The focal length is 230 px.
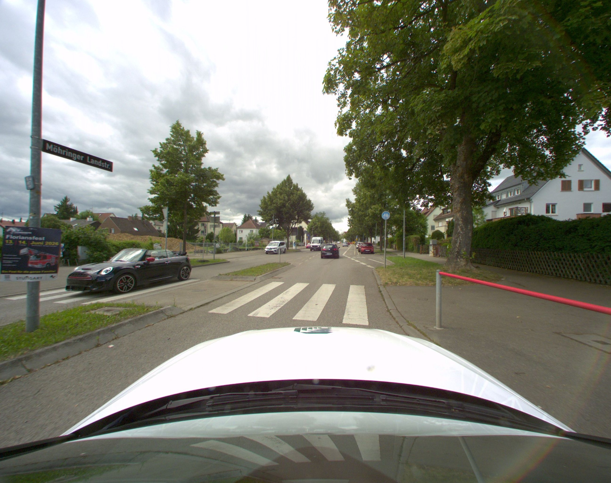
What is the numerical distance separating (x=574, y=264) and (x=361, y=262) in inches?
426

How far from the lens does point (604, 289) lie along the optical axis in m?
5.92

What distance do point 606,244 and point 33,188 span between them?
13463 millimetres

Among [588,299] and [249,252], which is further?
[249,252]

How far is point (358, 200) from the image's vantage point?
99.2ft

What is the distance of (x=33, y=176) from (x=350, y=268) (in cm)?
1197

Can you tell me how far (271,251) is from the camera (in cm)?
3050

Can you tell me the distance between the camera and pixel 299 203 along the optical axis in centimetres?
3934

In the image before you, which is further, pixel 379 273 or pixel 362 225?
pixel 362 225

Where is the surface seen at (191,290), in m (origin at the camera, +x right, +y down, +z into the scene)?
(-3.87, 1.63, 7.46)

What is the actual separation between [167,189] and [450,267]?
16.1 m

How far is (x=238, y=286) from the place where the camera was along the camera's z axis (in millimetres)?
8051

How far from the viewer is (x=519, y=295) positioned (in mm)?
5759

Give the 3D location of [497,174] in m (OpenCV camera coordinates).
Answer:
(11.60, -4.01, 14.10)

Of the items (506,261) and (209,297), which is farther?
(506,261)

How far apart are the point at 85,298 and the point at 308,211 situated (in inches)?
1337

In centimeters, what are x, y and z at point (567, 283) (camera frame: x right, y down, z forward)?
(770, 128, 682)

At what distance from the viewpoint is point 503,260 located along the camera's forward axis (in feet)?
36.6

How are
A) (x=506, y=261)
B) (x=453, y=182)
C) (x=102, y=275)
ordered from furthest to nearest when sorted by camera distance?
(x=506, y=261) → (x=453, y=182) → (x=102, y=275)

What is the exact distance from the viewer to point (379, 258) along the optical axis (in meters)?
21.0

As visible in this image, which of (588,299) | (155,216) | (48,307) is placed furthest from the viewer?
(155,216)

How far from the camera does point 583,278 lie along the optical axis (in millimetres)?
7229

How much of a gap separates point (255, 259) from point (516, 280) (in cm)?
1835
